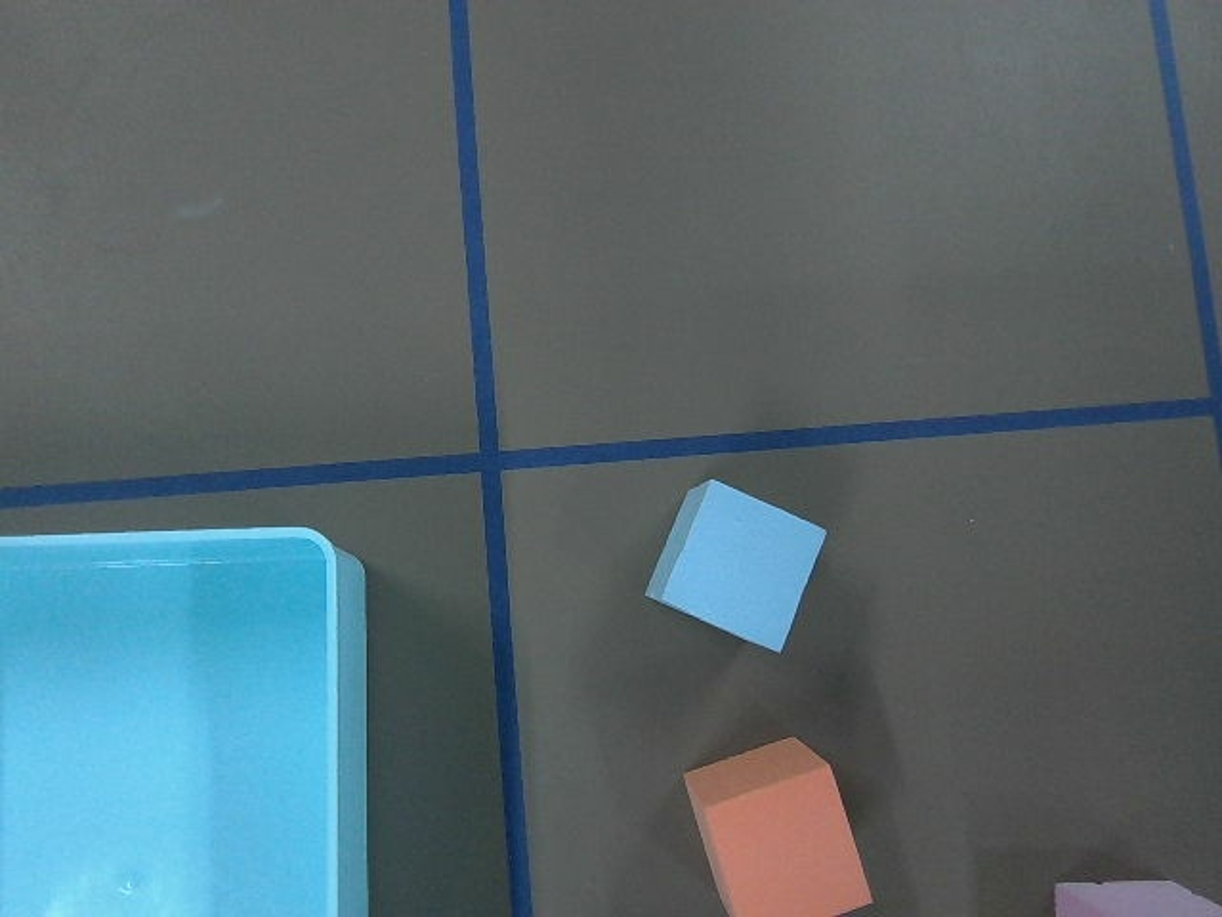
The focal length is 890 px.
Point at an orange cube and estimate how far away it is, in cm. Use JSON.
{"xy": [770, 810], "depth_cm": 38.7}
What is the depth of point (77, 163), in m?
0.459
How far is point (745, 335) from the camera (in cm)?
47.2
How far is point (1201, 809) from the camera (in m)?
0.462
